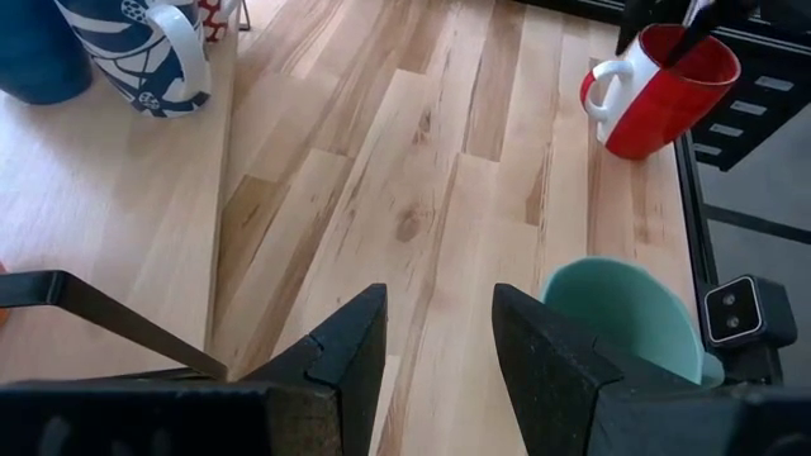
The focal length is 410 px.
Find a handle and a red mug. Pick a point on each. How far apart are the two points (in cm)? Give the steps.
Handle: at (610, 69), depth ≈ 36.1 cm
Red mug: at (660, 100), depth ≈ 35.6 cm
Offset across the image ≈ 5.2 cm
Depth offset = 36.1 - 35.6 = 0.5 cm
Straight-line distance = sqrt(offset across the image^2 + depth offset^2) = sqrt(5.2^2 + 0.5^2) = 5.2 cm
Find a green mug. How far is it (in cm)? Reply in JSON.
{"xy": [603, 291], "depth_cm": 25.6}
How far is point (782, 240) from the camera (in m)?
1.52
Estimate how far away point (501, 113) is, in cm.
44.4
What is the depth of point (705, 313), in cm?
32.5
